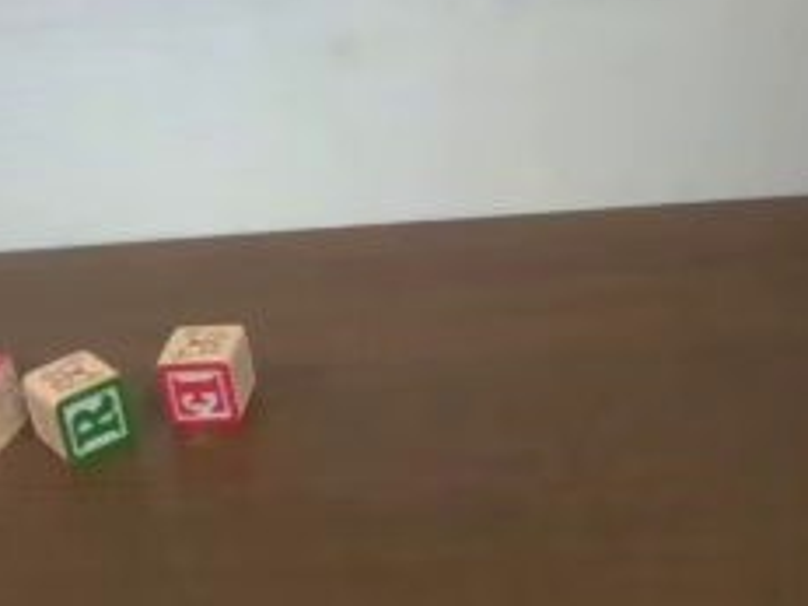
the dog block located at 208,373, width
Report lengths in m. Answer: Best guess: 0.036 m.
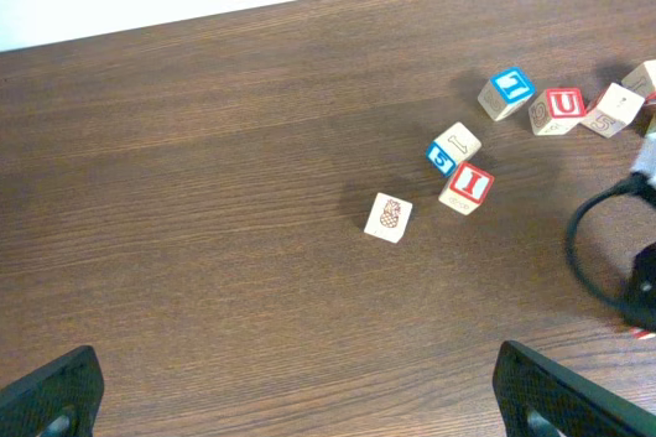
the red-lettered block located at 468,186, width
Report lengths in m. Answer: Best guess: 0.032 m.
